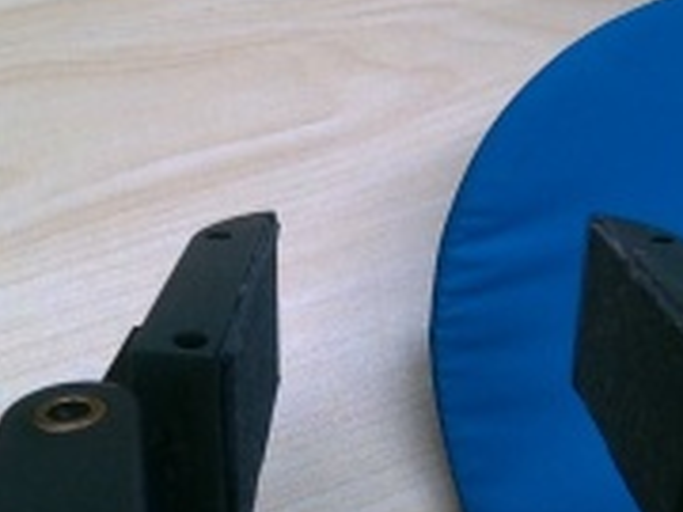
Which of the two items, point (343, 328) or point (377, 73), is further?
point (377, 73)

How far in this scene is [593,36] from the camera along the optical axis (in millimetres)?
151

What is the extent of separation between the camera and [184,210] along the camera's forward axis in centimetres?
18.1

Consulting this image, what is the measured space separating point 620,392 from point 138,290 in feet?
0.348

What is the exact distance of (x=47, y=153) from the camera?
18.9cm

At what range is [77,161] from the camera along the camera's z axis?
0.619 feet

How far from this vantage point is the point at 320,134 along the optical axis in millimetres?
195

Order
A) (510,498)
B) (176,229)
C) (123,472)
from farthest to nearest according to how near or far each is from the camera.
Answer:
(176,229)
(510,498)
(123,472)

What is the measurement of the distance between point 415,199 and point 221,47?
6.6cm

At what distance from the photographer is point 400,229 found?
181 mm

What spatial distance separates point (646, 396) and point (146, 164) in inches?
5.17

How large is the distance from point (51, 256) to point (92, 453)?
0.381ft

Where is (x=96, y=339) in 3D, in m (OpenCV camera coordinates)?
(-0.048, 0.017, 0.165)

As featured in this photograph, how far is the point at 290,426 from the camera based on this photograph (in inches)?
6.12

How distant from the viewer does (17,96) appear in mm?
199

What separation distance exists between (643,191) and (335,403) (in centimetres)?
7.2

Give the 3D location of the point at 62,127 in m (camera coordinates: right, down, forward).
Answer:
(-0.064, -0.030, 0.194)

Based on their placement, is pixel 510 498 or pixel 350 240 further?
pixel 350 240

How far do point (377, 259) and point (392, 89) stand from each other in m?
0.050

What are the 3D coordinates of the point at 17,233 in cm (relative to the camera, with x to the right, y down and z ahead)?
(-6.9, -0.5, 17.8)

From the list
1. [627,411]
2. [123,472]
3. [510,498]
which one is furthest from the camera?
[510,498]

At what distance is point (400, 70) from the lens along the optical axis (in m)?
0.207

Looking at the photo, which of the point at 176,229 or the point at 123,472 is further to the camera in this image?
the point at 176,229
